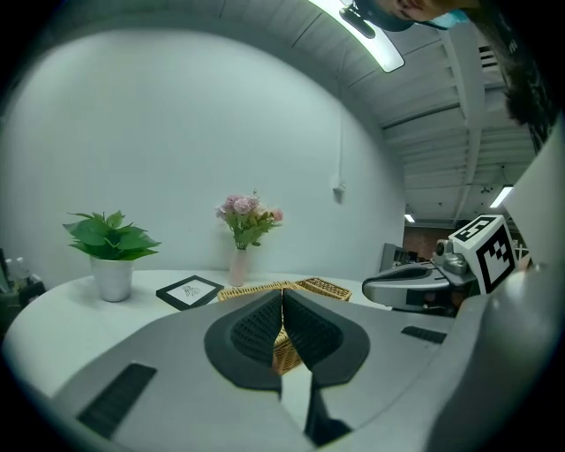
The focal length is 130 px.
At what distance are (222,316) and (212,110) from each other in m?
0.764

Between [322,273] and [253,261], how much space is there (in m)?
0.491

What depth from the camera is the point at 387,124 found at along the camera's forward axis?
4.586ft

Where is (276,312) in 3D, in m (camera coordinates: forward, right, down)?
(0.091, -0.005, 0.066)

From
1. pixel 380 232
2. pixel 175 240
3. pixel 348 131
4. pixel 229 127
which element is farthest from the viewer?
pixel 380 232

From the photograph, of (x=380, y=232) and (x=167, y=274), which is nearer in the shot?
(x=167, y=274)

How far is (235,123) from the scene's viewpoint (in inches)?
20.55

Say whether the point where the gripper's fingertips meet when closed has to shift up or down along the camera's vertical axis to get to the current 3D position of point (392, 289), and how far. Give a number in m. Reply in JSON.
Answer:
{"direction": "down", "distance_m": 0.019}

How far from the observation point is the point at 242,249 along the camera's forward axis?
44.4 centimetres

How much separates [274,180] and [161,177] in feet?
1.626

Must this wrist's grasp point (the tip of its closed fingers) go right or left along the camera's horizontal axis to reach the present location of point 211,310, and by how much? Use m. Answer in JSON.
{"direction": "left", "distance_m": 0.049}

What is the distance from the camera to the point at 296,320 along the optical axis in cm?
8.2

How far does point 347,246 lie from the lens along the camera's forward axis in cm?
97.7

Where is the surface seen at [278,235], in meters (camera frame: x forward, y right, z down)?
(0.667, -0.025, 0.052)

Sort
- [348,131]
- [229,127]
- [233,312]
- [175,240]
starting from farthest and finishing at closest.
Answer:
1. [348,131]
2. [229,127]
3. [175,240]
4. [233,312]

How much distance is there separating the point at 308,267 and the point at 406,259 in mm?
2142

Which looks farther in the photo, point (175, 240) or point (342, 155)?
point (342, 155)

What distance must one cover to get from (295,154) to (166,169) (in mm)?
629

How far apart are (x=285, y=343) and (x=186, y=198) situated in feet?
1.829

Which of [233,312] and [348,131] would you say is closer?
[233,312]

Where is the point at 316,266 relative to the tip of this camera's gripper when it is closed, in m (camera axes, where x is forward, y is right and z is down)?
(0.702, 0.201, 0.208)

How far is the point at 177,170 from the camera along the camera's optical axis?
42.5cm

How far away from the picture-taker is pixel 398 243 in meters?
1.800

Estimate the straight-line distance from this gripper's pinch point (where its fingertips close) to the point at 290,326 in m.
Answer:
0.033

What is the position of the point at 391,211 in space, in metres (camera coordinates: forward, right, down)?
(1.519, 1.461, -0.183)

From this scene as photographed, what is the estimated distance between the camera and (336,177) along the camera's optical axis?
0.882 m

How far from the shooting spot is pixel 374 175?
1218 mm
